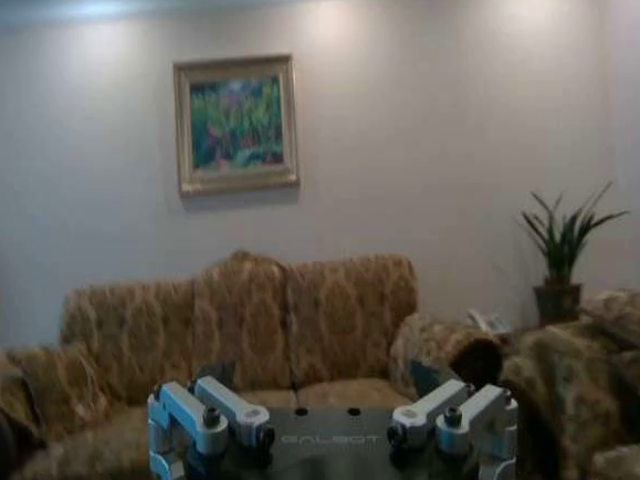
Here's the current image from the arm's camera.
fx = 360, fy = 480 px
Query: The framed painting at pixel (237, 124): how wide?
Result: about 0.77 m
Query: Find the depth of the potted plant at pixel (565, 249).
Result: about 2.11 m
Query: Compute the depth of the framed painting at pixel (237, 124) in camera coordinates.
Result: about 2.35 m
